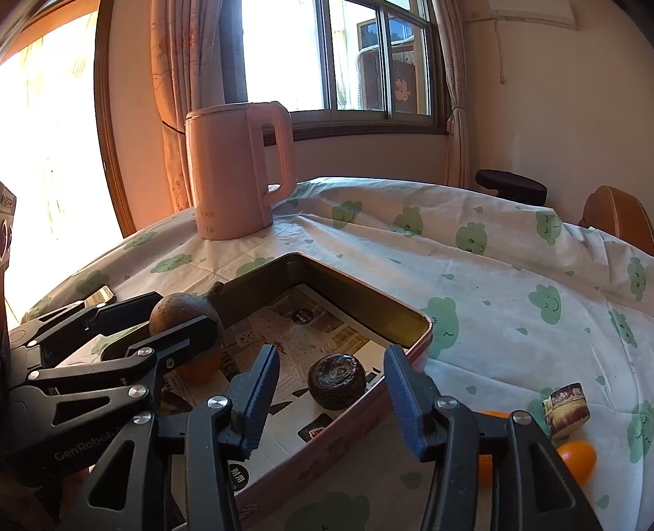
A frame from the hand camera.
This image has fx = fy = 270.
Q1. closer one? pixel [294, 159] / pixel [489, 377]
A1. pixel [489, 377]

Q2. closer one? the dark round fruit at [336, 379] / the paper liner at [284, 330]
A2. the dark round fruit

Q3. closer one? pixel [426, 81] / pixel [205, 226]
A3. pixel [205, 226]

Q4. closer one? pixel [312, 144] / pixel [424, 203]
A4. pixel [424, 203]

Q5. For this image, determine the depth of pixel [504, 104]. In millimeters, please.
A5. 1619 mm

